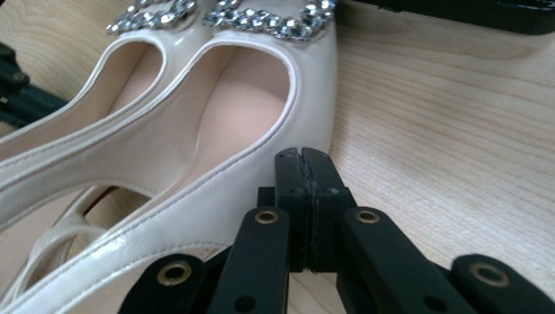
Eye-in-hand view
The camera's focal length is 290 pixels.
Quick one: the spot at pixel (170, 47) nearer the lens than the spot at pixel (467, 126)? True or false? false
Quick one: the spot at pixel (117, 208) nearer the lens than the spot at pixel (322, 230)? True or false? false
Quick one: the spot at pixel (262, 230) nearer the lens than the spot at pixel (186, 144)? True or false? true
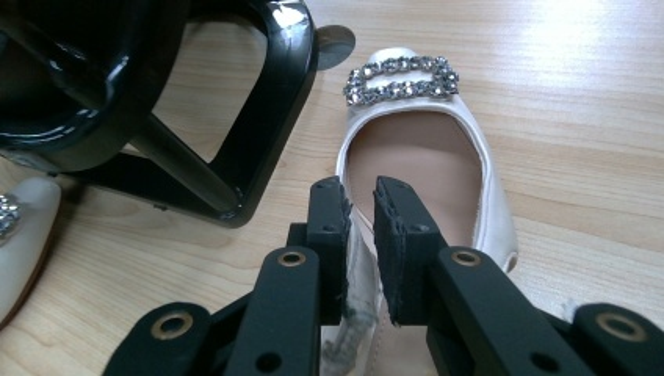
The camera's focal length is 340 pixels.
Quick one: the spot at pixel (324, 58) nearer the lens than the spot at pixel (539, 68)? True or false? false
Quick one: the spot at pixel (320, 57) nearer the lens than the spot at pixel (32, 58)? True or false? false
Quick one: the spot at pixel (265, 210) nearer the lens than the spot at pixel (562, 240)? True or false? false
